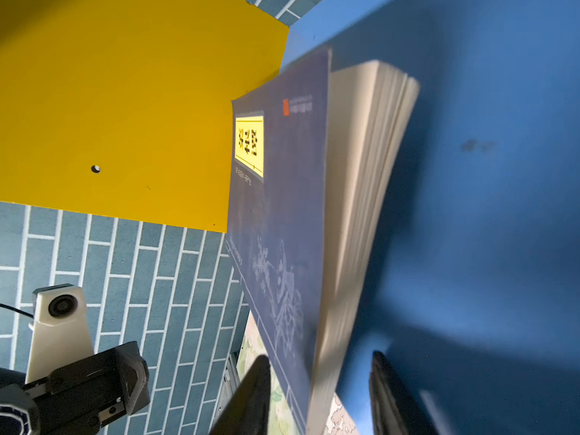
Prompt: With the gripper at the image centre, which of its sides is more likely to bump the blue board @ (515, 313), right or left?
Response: Right.

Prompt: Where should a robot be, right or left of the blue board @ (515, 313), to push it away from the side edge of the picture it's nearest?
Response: Right.

